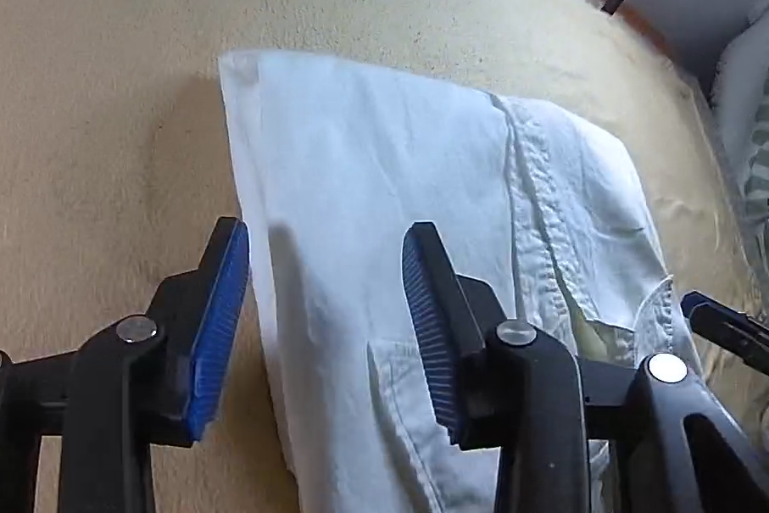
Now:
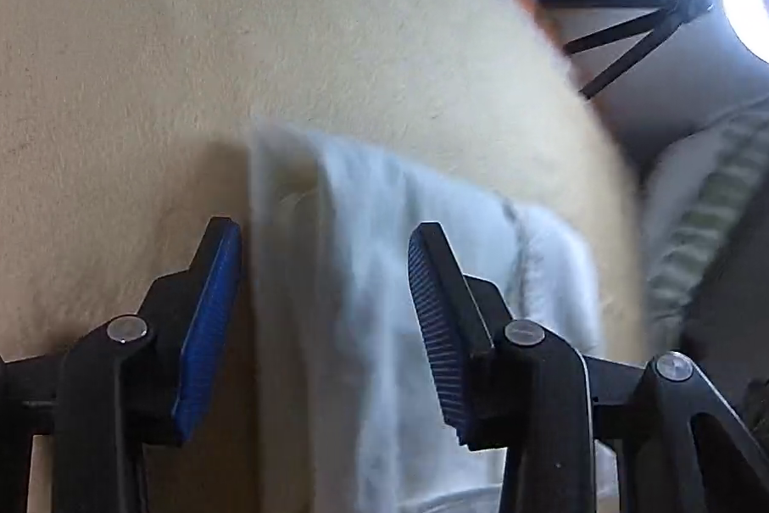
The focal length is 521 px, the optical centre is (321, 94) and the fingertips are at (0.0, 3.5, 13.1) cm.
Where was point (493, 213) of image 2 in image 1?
[475, 101]
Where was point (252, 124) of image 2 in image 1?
[224, 60]
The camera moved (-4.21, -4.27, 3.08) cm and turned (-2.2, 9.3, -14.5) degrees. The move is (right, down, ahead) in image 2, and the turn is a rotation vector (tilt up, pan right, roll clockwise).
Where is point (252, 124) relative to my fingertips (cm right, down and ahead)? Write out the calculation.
Match in image 1: (224, 60)
Lens distortion: small
Without the rotation = (224, 60) rotated by (2.2, -9.3, 14.5) degrees = (148, 3)
Shift in y = 3 - 124 = -121 px
Pixels from centre = 3 - 94 = -91 px
Depth = (focal length · move down - pixels from centre · move ahead) / shift = (521 · (-4.27) - (-91) · 3.08) / (-121) = (-2224.67 - (-280.28)) / (-121) = -1944.39 / (-121) = 16.1 cm
Right of the camera = (x - centre x) · depth / focal length = (252 - 321) · 16.1 / 521 = -2.1 cm
Down from the camera = (y - centre y) · depth / focal length = (124 - 94) · 16.1 / 521 = 0.9 cm
Offset = (right, down, depth) - fingertips = (-2.1, 0.9, 16.1) - (0.0, 3.5, 13.1) = (-2.1, -2.6, 3.0) cm
Between the fingers? no
